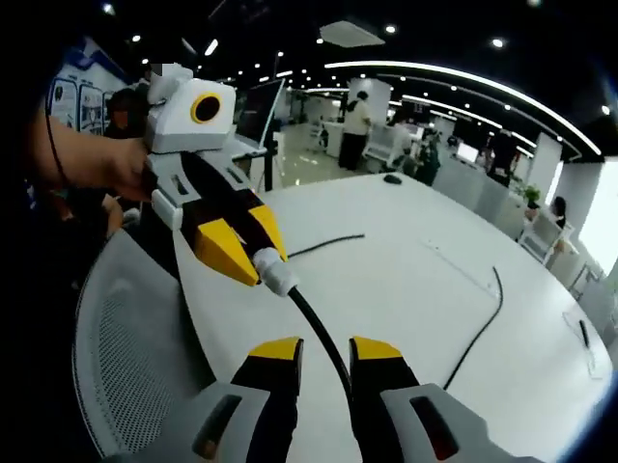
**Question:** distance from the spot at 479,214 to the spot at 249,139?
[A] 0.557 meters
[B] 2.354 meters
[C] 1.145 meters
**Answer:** C

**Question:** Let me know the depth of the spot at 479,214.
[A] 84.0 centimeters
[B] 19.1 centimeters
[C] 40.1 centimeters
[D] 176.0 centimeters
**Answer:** A

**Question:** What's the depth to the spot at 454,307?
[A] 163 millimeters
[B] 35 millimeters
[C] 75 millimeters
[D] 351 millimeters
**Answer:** D

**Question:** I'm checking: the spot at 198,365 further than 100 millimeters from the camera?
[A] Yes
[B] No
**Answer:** A

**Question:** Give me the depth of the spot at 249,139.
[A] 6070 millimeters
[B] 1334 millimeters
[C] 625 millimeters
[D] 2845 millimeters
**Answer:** C

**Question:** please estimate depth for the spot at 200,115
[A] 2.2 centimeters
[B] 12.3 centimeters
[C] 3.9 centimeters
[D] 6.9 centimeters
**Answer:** B

